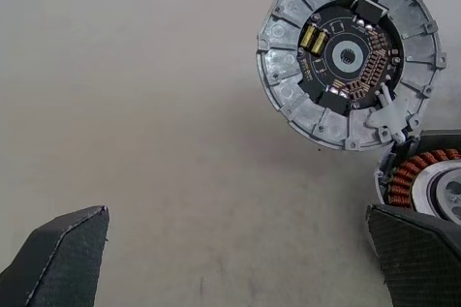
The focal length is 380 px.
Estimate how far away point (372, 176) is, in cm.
19.2
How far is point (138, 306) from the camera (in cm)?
15.2
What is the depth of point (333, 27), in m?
0.17
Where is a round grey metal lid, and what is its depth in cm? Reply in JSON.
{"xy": [351, 56], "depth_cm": 17.1}
